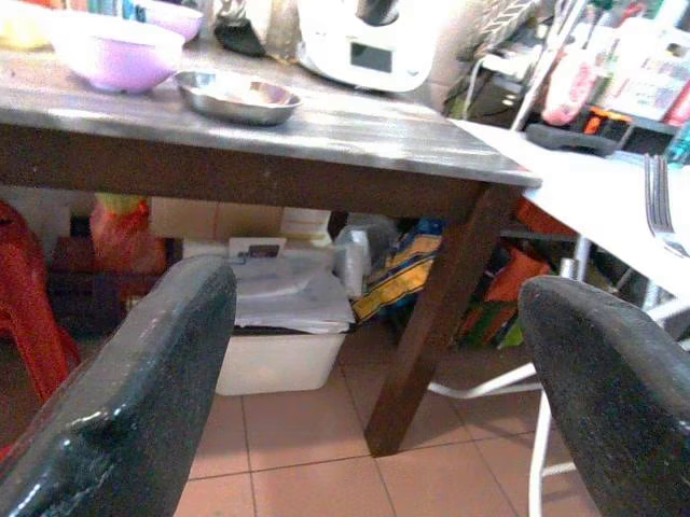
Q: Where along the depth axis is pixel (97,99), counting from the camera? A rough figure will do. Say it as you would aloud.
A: Forty-seven centimetres
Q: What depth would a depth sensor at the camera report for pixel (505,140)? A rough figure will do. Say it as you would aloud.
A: Eighty-two centimetres
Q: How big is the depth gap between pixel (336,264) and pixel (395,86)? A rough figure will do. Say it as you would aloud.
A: Twenty-seven centimetres
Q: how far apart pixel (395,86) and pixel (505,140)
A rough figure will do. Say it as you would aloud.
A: Twenty-five centimetres
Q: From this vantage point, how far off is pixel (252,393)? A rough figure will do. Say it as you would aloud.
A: One hundred nine centimetres
